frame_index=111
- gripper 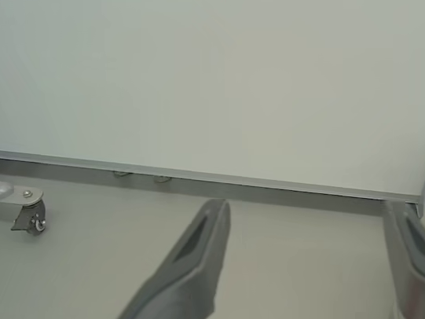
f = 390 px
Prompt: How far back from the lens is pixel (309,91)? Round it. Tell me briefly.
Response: 63 cm or so.

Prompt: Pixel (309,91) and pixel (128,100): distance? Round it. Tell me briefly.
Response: The distance is about 32 cm.

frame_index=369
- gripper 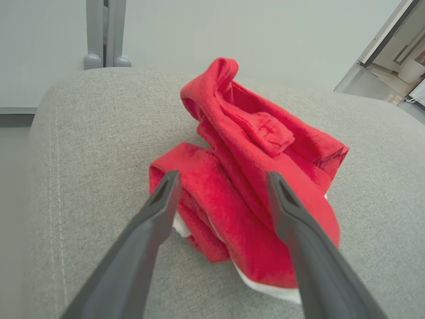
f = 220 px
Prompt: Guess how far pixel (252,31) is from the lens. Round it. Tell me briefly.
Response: It's 64 cm away.

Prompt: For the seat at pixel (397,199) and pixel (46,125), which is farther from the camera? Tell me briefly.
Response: I think the seat at pixel (397,199).

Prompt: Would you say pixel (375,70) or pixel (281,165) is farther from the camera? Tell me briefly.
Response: Looks like pixel (375,70).

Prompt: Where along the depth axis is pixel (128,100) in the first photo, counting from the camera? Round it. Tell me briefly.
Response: Maybe 74 cm.

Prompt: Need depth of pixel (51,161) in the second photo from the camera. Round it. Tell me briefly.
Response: 20 cm, roughly.

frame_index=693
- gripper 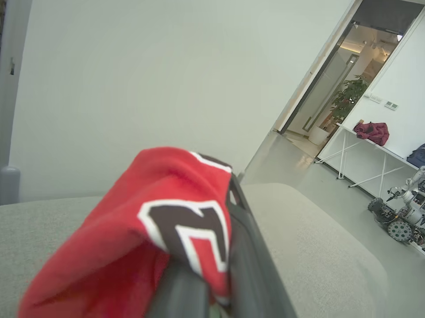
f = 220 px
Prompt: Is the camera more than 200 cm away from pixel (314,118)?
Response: Yes.

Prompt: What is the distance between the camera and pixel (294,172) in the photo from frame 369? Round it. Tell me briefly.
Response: Its depth is about 13 cm.

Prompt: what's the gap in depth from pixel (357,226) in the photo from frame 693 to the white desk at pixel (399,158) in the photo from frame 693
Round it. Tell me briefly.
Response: Estimated 59 cm.

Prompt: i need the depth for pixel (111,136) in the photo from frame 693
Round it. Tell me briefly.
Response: The camera is 63 cm from pixel (111,136) in the photo from frame 693.

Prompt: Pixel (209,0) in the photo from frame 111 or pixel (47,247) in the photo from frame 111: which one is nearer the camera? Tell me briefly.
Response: Pixel (209,0) in the photo from frame 111 sits closer.

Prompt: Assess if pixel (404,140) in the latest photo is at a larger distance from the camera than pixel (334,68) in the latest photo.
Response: No.

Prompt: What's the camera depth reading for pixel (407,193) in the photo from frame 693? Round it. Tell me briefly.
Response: Depth: 244 cm.

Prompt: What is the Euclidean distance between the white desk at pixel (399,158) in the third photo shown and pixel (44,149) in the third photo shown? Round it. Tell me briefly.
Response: I get 365 cm.

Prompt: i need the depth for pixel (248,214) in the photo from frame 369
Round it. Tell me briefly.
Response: It's about 13 cm away.

